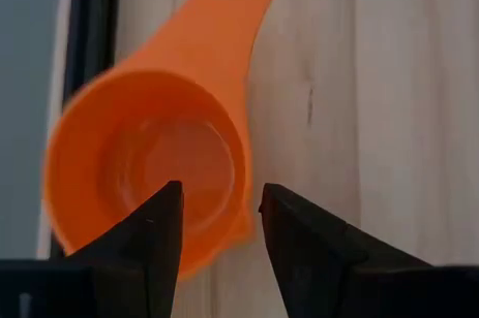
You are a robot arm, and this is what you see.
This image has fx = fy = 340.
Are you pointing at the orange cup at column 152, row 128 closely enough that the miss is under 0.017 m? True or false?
false
